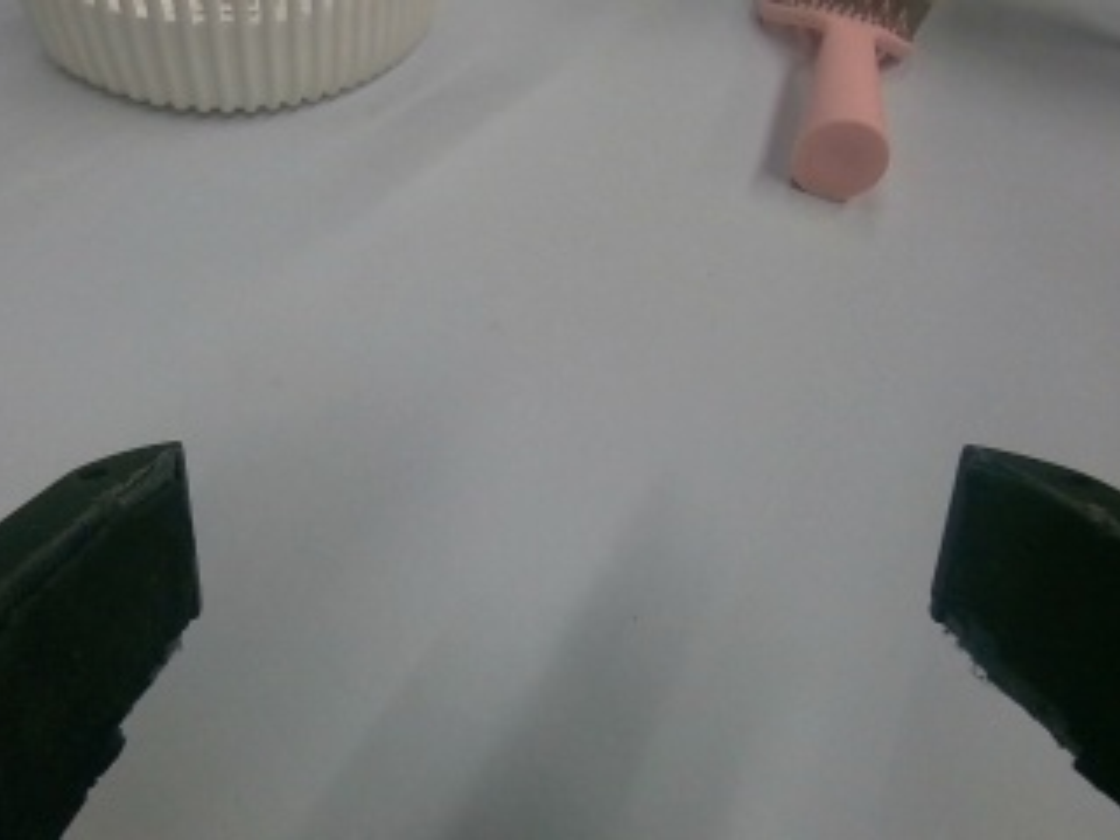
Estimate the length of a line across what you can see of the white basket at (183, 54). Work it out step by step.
Actual size ≈ 11.0 cm
Opposite edges: (54, 56), (400, 56)
Size in pixels = 400 - 54 = 346 px
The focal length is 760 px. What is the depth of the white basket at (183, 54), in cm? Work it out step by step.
Depth = focal length · actual size / size in pixels = 760 · 11.0 / 346 = 24.2 cm
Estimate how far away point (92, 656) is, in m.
0.068
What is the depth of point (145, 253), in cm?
21.0
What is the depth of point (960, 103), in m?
0.332
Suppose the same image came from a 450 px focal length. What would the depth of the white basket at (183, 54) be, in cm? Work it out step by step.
Depth = focal length · actual size / size in pixels = 450 · 11.0 / 346 = 14.3 cm
